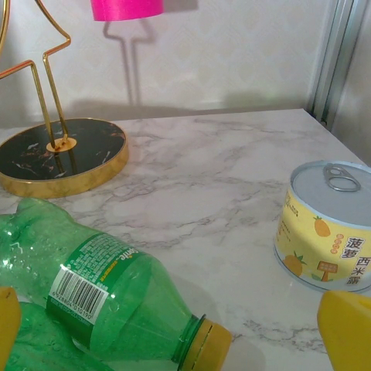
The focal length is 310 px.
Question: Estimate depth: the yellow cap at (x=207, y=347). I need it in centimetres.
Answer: 15.1 cm

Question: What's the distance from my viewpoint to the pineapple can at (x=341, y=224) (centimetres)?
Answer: 18.5 cm

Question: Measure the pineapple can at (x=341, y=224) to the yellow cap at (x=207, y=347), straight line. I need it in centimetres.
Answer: 10.5 cm

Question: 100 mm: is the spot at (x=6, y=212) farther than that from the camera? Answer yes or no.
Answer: yes

